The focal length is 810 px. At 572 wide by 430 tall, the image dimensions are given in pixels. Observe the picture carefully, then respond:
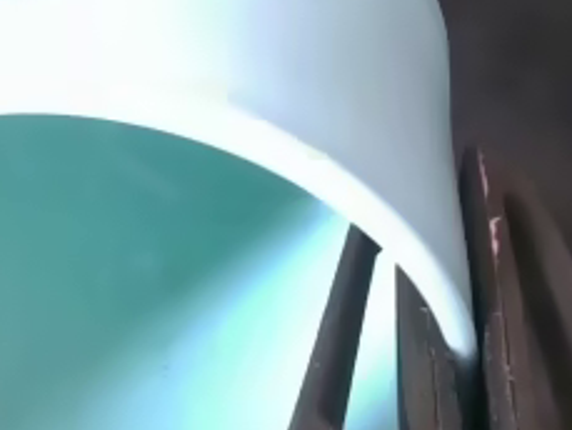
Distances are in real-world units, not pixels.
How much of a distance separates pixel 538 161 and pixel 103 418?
15.2 cm

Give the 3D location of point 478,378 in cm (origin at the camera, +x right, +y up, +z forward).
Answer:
(2.2, -1.8, 8.9)

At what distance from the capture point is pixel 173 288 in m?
0.150

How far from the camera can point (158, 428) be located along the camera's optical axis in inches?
5.29

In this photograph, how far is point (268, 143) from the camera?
0.250 ft

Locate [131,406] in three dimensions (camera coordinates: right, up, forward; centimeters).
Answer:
(-2.5, -3.1, 13.6)

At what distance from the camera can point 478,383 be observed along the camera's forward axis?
0.089 m

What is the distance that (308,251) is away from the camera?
0.522 feet

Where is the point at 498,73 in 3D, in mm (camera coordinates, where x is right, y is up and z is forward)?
(60, 40, 225)

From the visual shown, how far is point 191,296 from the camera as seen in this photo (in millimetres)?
150

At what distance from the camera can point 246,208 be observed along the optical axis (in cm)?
16.4

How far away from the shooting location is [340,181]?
0.256 feet

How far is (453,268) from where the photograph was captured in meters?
0.087
